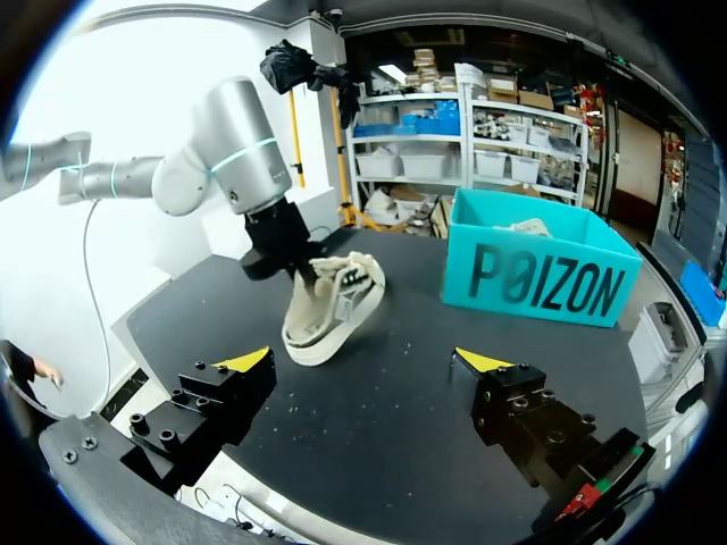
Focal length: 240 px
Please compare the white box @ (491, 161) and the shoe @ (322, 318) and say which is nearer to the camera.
The shoe
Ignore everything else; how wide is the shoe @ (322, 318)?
Approx. 128 mm
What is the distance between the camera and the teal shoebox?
Approx. 335 mm
